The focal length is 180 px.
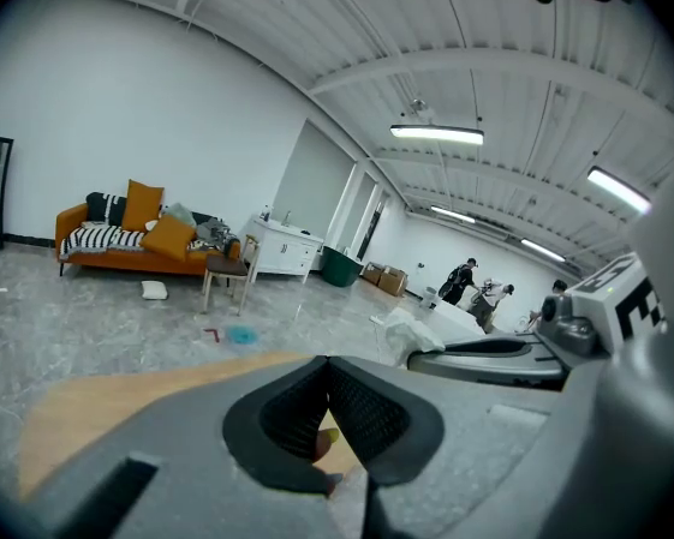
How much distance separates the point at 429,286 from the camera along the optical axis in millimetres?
5167

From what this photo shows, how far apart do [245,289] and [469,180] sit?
13.394 ft

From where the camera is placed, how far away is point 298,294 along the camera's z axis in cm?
240.5

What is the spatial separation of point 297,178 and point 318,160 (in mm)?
549

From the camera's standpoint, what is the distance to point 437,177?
10.964 ft

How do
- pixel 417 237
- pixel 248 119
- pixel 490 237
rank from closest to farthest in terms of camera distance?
1. pixel 248 119
2. pixel 490 237
3. pixel 417 237

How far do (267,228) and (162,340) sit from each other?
61.68 inches

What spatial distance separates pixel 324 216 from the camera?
3.464 meters

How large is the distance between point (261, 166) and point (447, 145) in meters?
2.748

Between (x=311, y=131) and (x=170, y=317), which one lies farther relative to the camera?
(x=311, y=131)

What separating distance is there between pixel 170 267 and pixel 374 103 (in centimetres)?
309.9

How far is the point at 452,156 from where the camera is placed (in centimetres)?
242.9

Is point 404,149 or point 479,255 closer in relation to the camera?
point 404,149

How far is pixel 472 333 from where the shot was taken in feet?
5.856

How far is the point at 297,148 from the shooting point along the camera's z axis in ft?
7.842

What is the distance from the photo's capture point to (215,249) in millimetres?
1654

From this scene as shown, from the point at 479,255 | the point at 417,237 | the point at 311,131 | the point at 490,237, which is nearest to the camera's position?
the point at 311,131

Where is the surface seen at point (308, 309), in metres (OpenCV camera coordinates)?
(-0.343, 0.476, 2.128)

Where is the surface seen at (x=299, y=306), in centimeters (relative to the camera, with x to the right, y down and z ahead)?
(-43.8, 44.3, 209.8)

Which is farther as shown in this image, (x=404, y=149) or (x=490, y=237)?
(x=490, y=237)

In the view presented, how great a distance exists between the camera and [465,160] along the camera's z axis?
230.8 centimetres

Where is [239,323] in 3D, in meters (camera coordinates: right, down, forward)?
(-0.800, 0.453, 1.356)

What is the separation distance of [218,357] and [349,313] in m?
1.775
